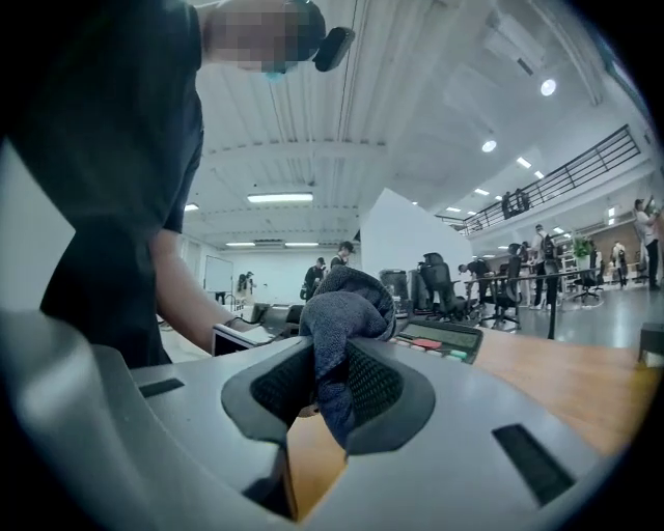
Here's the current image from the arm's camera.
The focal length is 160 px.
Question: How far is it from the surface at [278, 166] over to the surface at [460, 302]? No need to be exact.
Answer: roughly 11 ft

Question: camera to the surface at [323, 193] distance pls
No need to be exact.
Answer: roughly 10 ft

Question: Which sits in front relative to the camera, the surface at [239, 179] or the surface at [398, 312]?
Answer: the surface at [398, 312]

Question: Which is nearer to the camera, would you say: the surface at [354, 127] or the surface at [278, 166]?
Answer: the surface at [354, 127]

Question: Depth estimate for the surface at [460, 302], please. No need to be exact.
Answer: roughly 5 ft

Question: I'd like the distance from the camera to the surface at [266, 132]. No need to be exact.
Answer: roughly 5 ft

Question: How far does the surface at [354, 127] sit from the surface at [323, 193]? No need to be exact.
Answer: roughly 5 ft

